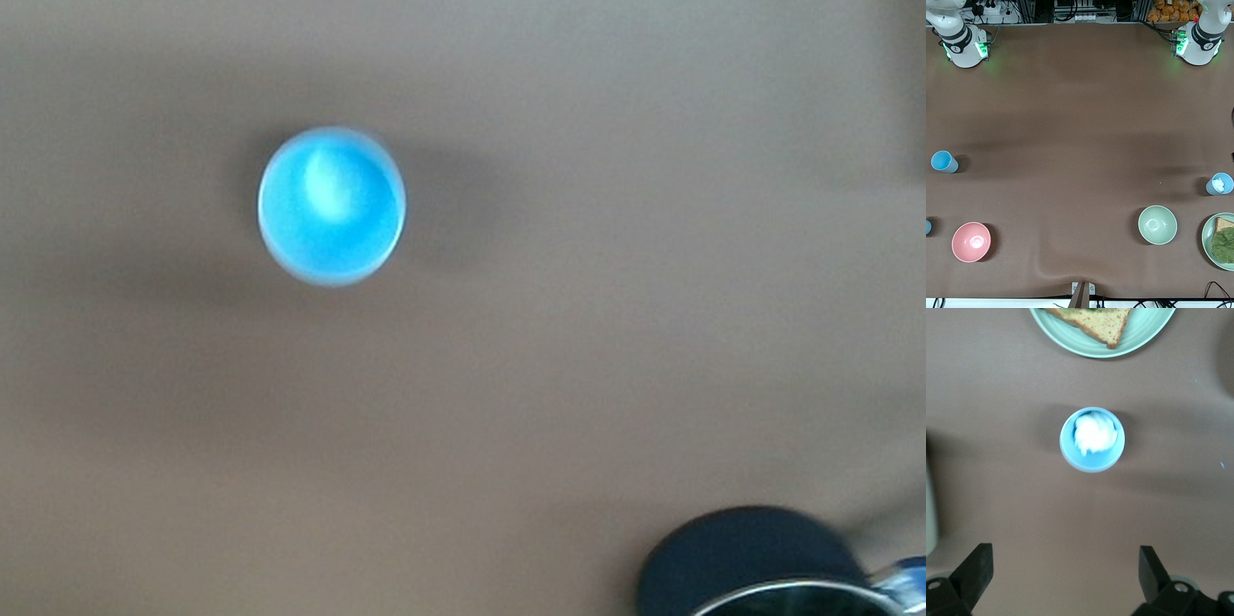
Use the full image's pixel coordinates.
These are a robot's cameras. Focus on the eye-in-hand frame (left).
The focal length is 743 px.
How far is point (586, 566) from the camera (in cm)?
57.9
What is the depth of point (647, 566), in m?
0.565
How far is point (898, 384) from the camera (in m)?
0.476
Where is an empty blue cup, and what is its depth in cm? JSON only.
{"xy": [334, 205], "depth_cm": 44.9}
